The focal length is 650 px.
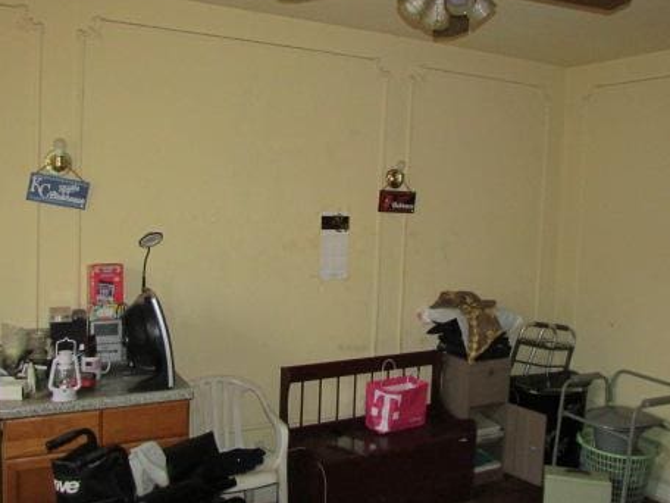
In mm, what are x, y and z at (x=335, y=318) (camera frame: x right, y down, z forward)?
(5, 395, 3841)

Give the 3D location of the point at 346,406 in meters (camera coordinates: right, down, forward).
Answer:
(0.07, 0.94, 3.93)

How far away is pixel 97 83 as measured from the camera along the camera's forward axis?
10.2ft

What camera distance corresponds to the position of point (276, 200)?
3599mm

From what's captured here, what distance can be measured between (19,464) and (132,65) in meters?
1.86

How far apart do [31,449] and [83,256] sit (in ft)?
3.11

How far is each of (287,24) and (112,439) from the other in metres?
2.27

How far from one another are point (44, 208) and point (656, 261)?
3.52 m

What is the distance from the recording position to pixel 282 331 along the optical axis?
12.1 feet

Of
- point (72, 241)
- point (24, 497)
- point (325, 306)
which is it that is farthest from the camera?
point (325, 306)

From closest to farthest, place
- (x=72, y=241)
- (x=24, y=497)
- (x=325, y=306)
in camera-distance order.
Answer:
(x=24, y=497) → (x=72, y=241) → (x=325, y=306)

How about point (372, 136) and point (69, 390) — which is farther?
point (372, 136)

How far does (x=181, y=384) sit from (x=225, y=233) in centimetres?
90

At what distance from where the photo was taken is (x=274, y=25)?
11.4ft

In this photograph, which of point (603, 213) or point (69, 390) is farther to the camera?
point (603, 213)

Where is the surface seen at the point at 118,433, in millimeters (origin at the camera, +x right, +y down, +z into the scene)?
(-903, 756, 2728)

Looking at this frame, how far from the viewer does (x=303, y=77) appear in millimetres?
3609

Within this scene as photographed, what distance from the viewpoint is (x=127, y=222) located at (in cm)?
323

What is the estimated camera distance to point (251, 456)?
303 centimetres

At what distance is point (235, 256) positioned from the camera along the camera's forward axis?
3513 mm

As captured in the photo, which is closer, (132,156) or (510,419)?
(132,156)

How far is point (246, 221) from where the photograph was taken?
352 cm

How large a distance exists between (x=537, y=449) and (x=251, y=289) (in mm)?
2020
